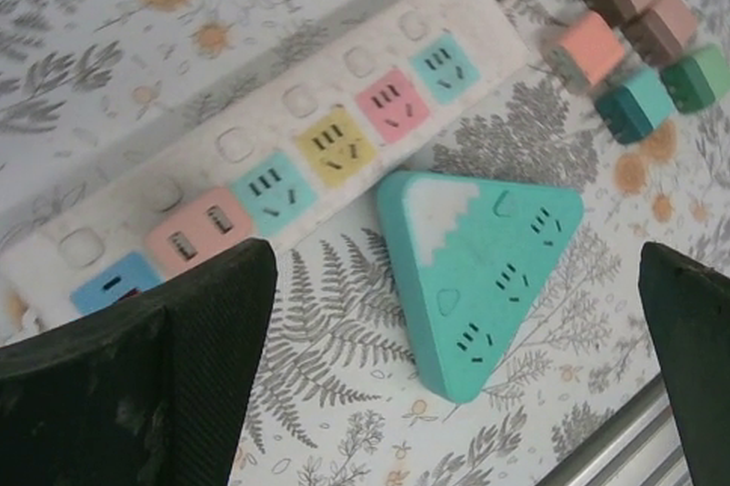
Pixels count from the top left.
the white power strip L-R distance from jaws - left 9.8 cm
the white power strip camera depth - 30.7 cm
